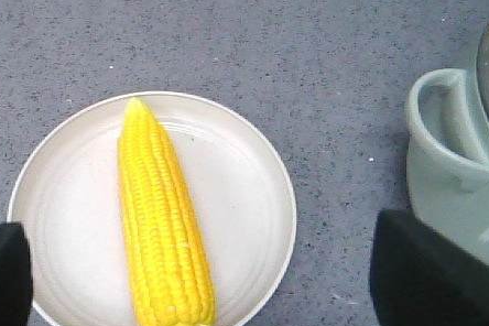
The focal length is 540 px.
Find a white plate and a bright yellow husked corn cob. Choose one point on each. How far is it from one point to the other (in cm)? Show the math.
White plate: pixel (64, 199), depth ~ 39.3 cm
Bright yellow husked corn cob: pixel (170, 270), depth ~ 32.6 cm
Gap across the image ~ 8.6 cm
Depth gap = 39.3 - 32.6 = 6.7 cm
Total distance = sqrt(gap across the image**2 + depth gap**2) = sqrt(8.6**2 + 6.7**2) = 10.9 cm
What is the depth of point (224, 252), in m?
0.377
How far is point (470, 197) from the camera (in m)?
0.314
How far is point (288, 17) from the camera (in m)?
0.521
